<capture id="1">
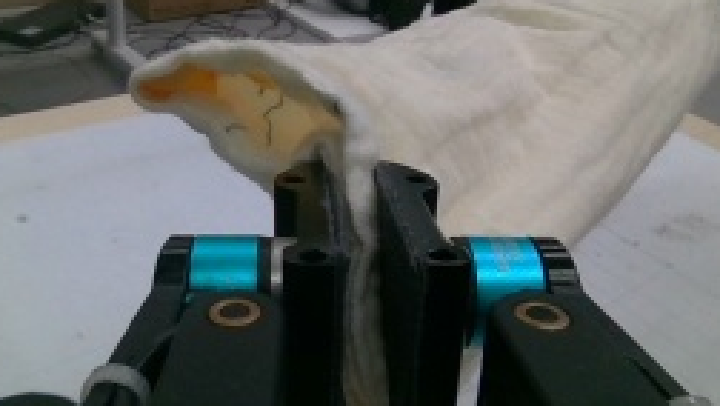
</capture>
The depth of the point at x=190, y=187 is 0.393 m.
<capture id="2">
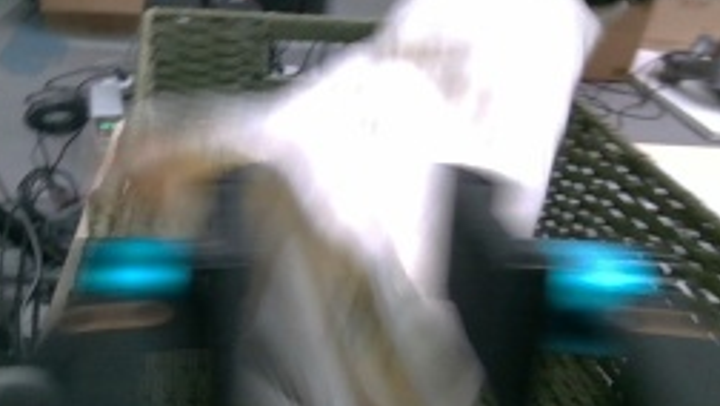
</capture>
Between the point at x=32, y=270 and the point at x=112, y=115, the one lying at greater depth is the point at x=112, y=115.
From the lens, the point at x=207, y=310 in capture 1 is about 0.068 m away.
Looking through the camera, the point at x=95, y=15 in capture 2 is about 2.408 m away.
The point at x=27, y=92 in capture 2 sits 1.987 m from the camera.
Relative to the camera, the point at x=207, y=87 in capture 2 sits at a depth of 0.449 m.
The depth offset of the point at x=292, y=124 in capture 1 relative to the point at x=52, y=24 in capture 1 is -1.993 m.
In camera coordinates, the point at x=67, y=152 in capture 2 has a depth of 1.709 m.
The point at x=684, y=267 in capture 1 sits 0.405 m from the camera.
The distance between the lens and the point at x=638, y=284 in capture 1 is 0.383 m.
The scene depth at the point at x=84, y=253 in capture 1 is 0.328 m.
